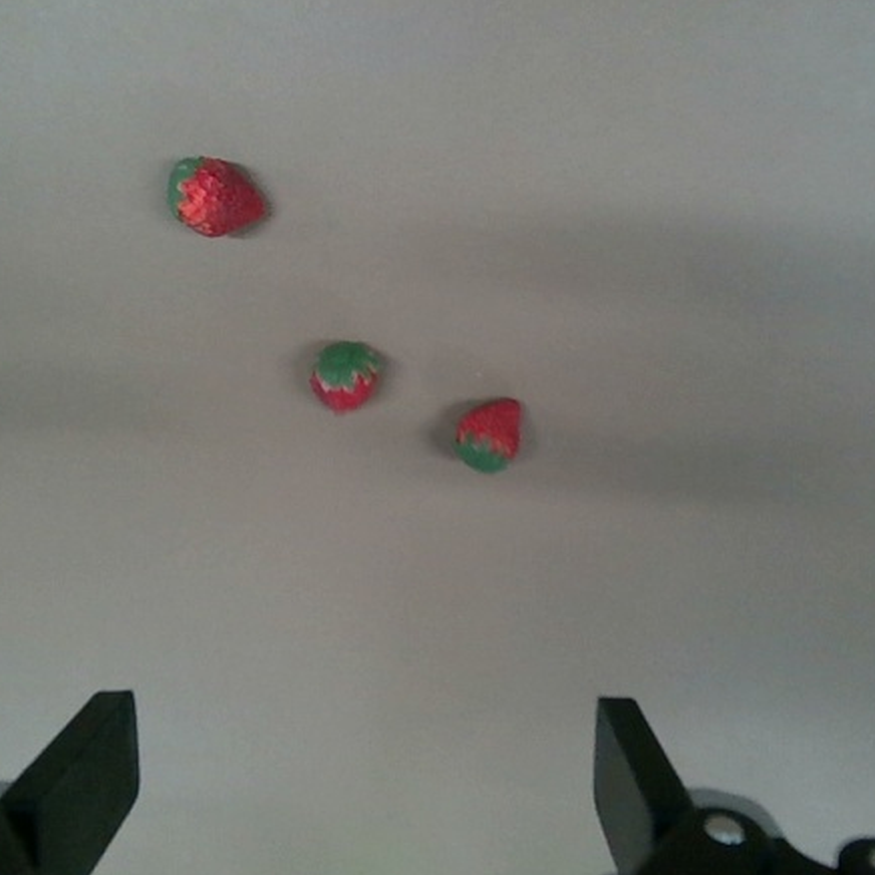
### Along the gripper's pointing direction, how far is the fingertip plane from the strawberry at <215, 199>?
172 millimetres

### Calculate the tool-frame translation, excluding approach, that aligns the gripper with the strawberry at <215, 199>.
73 millimetres to the left, 135 millimetres up

